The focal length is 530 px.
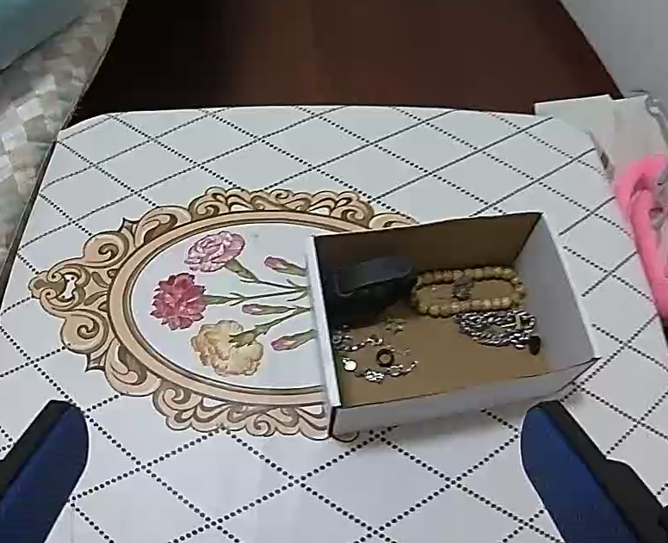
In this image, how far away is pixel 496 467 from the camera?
1.130 feet

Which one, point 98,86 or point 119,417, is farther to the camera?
point 98,86

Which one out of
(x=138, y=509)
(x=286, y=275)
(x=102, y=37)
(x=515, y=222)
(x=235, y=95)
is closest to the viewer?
(x=138, y=509)

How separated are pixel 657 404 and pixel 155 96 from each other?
1.16 metres

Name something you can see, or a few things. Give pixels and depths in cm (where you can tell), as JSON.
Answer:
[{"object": "diamond-pattern cloth", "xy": [262, 535], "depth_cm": 31.5}, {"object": "black case", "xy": [369, 281], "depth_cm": 35.7}, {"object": "silver chain", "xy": [498, 326]}, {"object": "open white cardboard box", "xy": [569, 303], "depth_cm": 34.3}, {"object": "wooden bead bracelet", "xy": [466, 292]}]

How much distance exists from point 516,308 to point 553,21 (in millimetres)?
1358

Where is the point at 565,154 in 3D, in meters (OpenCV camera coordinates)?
(0.241, -0.118, 0.500)

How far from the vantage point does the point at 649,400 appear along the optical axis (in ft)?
1.21

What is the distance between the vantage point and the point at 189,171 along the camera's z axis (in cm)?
46.7

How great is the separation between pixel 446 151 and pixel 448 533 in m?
0.34

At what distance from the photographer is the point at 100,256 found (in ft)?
1.36

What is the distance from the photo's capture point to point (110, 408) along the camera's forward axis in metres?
0.35

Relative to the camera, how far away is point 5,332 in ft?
1.23

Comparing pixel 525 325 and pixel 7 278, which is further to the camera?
pixel 7 278

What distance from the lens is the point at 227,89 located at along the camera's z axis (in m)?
1.17

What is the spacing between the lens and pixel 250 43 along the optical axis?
1260 mm

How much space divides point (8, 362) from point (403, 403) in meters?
0.30

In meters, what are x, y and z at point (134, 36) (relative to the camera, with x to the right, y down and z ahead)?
(-0.542, -0.644, 1.275)
